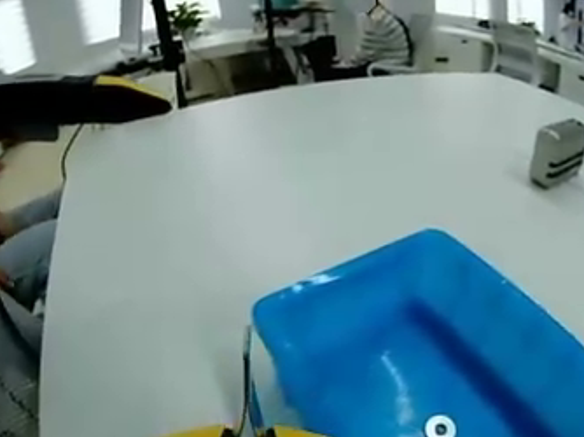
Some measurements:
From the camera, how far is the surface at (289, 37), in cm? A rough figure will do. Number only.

194

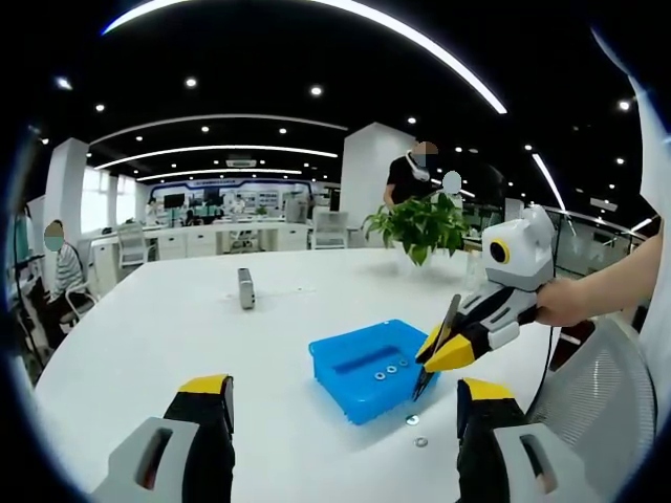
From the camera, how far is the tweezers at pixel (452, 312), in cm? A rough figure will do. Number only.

19

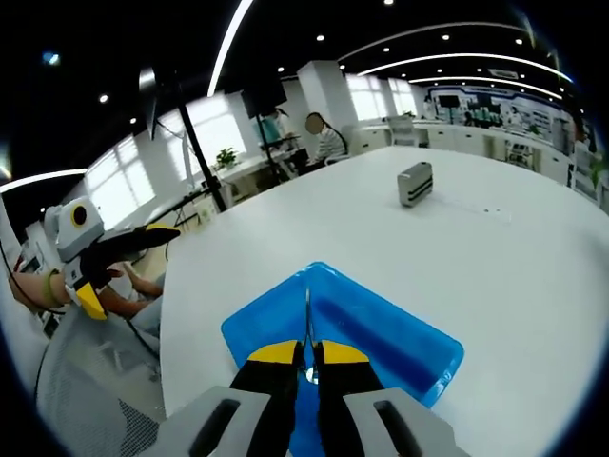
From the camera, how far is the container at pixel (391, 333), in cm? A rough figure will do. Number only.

14

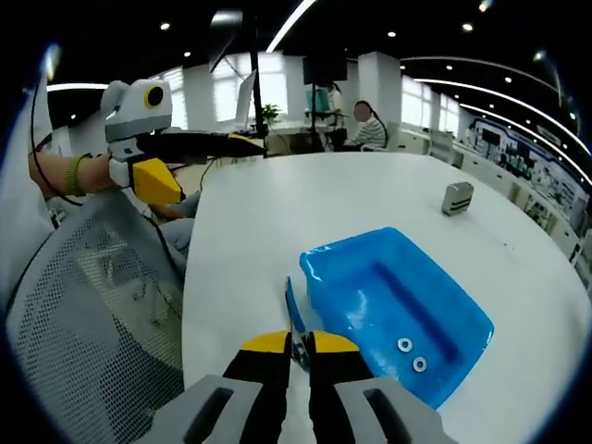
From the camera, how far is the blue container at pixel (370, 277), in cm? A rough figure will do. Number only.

21

